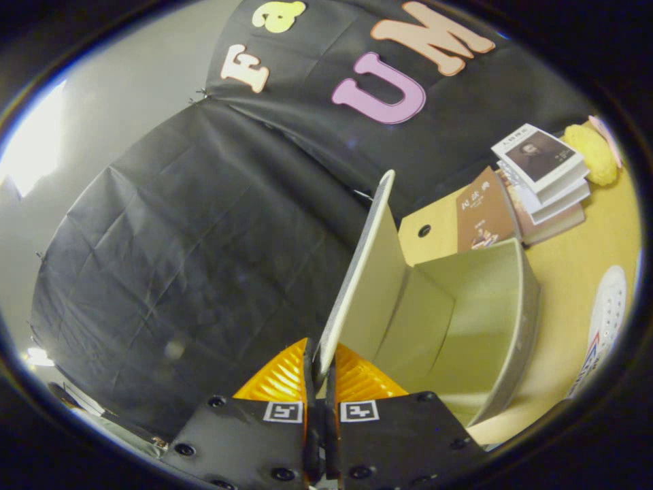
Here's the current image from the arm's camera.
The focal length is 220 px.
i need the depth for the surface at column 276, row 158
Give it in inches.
About 37.8 inches.
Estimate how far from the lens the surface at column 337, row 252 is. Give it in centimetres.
The camera is 94.0 centimetres from the surface at column 337, row 252.
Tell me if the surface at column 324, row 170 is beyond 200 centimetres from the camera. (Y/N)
N
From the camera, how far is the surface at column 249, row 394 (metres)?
Looks like 0.072 metres.
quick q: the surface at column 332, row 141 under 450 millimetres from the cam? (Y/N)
N
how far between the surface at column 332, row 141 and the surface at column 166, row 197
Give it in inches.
Best guess: 30.8 inches.
